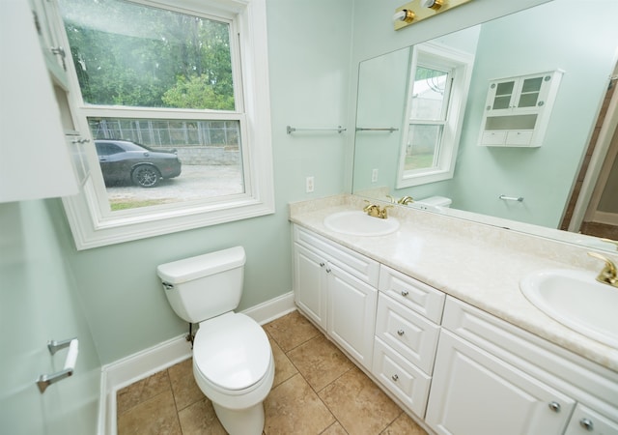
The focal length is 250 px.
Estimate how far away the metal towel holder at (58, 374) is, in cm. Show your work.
Endpoints: (58, 341), (42, 393)
Real size ≈ 13.2 cm
Size in pixels = √((58 - 42)² + (393 - 341)²) = 54 px
Distance = focal length × real size / size in pixels = 250 × 13.2 / 54 = 61.1 cm
